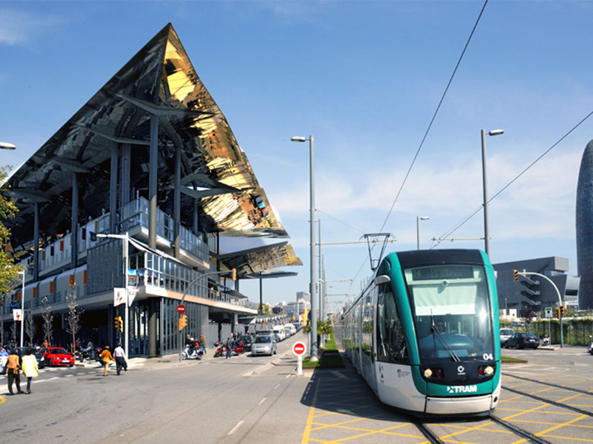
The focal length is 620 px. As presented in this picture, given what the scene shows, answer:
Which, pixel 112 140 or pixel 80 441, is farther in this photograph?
pixel 112 140

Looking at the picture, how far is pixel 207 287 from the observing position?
6620cm

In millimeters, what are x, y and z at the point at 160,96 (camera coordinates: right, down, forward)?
(-9154, -8482, 42221)

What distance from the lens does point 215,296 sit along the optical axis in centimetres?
7195

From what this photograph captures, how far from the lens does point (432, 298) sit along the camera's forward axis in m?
12.0

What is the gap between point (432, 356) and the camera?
37.2 feet

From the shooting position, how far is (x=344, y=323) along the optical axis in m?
35.0

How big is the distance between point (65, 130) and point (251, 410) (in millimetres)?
38201

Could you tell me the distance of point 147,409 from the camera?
15.7 m

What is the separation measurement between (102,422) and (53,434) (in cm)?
154

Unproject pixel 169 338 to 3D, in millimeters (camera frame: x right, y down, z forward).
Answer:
(-10264, 9407, 50713)

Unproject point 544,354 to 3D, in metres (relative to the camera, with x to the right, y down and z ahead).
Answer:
(14.18, 7.59, 35.51)

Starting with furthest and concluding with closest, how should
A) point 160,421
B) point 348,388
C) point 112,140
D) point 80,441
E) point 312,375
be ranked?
point 112,140, point 312,375, point 348,388, point 160,421, point 80,441

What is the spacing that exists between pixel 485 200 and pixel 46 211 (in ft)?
189

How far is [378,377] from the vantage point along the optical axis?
1333 centimetres

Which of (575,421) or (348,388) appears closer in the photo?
(575,421)

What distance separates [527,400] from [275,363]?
23.6 m

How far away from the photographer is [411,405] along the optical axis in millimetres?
11538

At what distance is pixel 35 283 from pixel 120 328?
128 ft

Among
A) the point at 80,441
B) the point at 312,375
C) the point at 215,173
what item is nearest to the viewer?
the point at 80,441

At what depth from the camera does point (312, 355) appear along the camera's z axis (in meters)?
31.9

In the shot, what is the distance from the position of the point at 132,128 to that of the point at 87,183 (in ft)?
49.3

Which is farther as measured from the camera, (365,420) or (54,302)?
(54,302)
